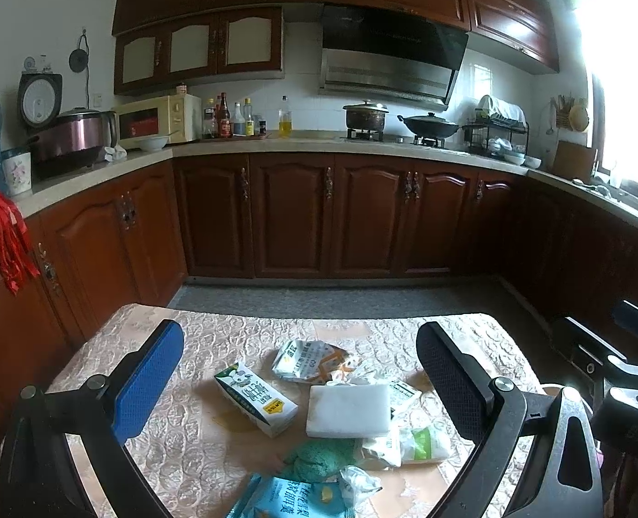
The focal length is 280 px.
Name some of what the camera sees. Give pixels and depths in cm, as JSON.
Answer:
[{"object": "table", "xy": [194, 447], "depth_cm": 27.2}]

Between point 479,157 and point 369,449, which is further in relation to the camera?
point 479,157

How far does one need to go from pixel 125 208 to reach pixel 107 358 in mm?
675

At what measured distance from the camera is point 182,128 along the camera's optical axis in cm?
126.9

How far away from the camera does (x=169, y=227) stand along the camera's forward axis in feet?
3.979

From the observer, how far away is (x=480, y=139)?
5.370 feet

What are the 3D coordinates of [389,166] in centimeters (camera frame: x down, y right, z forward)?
(-44.1, 34.3, 128.4)

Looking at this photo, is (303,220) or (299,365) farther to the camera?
(303,220)

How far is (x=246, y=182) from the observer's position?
49.92 inches

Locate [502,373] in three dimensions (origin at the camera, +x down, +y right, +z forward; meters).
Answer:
(0.200, 0.322, 0.387)

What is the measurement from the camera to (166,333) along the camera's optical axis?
3.76 inches

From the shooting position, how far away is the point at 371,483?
0.726 feet

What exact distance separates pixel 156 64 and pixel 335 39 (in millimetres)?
1058

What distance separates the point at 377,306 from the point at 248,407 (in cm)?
121.6

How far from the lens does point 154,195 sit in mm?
1044

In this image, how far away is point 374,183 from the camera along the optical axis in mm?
1320

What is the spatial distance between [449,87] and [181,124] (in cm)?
169.3

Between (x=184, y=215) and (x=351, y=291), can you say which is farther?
(x=351, y=291)
